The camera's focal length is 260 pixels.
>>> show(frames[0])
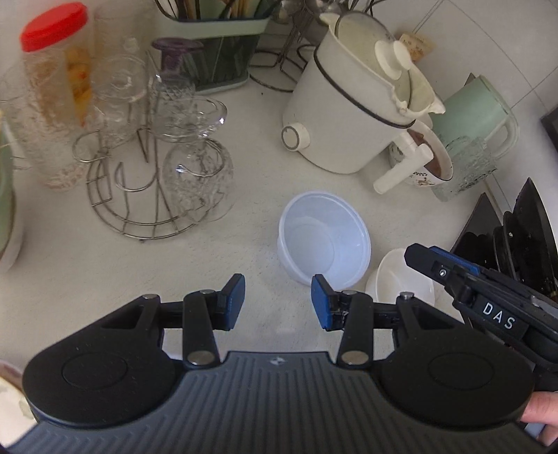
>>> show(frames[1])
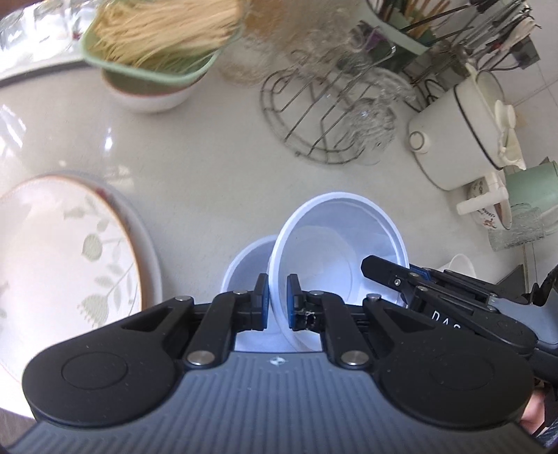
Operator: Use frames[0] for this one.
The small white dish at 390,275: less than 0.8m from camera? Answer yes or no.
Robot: yes
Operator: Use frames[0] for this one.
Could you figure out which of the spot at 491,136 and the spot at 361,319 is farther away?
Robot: The farther one is the spot at 491,136.
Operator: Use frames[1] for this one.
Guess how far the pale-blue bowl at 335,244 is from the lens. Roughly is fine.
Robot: 0.21m or so.
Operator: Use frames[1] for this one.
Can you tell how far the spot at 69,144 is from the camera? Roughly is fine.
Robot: The spot at 69,144 sits about 0.21m away.
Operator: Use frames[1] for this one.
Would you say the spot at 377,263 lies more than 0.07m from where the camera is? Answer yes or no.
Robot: yes
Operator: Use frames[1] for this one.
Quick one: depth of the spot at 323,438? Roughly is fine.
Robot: Approximately 0.03m.
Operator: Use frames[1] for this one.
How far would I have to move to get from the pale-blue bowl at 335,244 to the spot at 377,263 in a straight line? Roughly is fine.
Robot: Somewhere around 0.04m.
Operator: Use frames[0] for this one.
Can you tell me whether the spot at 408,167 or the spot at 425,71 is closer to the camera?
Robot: The spot at 408,167 sits closer.
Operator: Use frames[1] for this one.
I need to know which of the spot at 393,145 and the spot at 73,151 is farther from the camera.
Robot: The spot at 393,145 is more distant.
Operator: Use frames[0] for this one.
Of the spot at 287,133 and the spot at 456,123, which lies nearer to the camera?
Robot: The spot at 287,133 is nearer.
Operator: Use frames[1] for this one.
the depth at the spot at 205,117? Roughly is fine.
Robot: The camera is 0.28m from the spot at 205,117.
